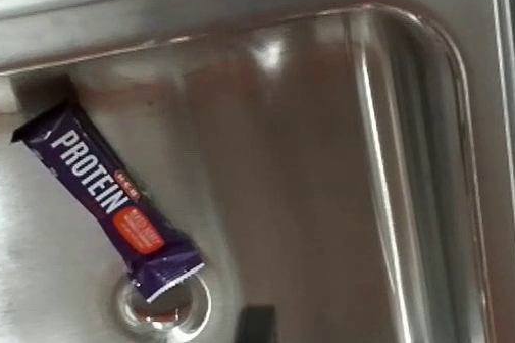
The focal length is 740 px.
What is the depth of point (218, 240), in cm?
51.8
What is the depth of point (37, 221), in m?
0.500
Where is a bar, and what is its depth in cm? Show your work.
Position in the image: (109, 198)
Opposite edges: (40, 115), (178, 284)
Apparent size = √((178 - 40)² + (284 - 115)²) = 218 px
Real size ≈ 13.9 cm
Distance = focal length × real size / apparent size = 740 × 13.9 / 218 = 47.2 cm
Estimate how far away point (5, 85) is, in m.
0.468
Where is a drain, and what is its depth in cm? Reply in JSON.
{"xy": [163, 328], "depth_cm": 53.6}
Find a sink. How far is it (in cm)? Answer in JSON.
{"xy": [505, 195], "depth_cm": 41.0}
